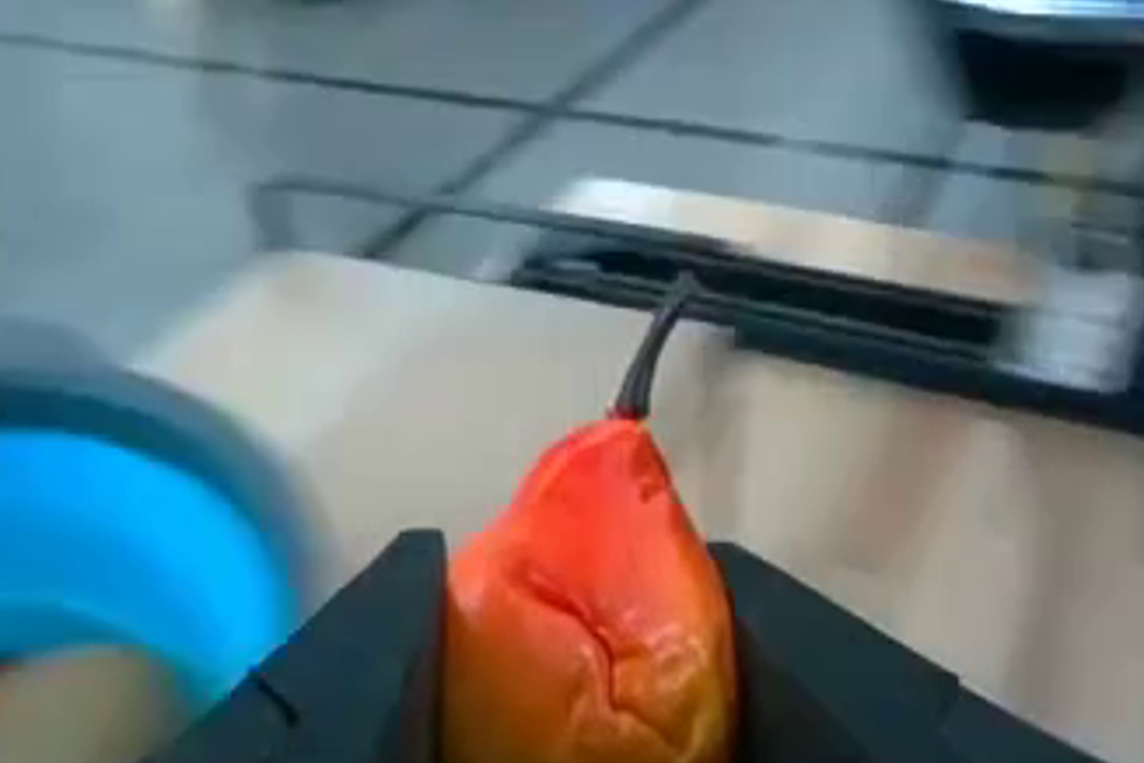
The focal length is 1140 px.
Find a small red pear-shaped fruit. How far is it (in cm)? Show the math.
Position in the image: (592, 621)
Opposite edges: (449, 560), (715, 560)
Span in the image = 715 − 449 = 266 px
Real span ≈ 2.3 cm
Distance = focal length × real span / span in the image = 1140 × 2.3 / 266 = 9.9 cm
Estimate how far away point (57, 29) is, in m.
4.089
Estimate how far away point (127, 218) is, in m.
2.768
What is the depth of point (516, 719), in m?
0.089
